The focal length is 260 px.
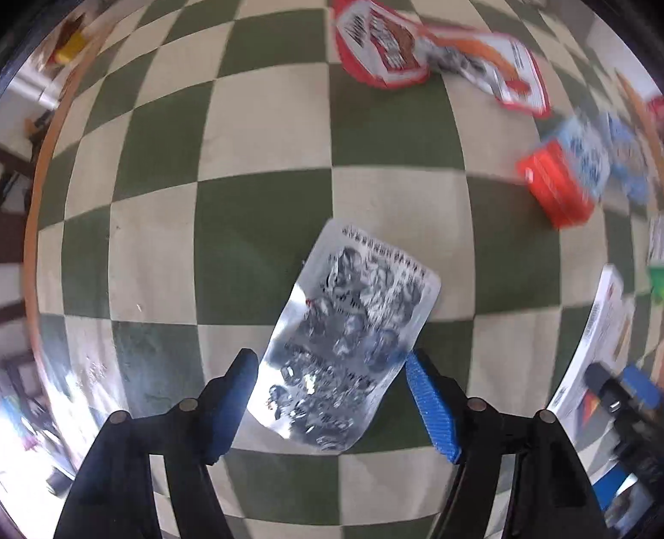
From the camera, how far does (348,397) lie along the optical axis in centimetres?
11.3

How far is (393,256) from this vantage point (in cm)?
11.5

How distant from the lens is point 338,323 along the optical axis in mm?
113

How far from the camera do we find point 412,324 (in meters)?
0.11

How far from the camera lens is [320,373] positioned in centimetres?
11.3
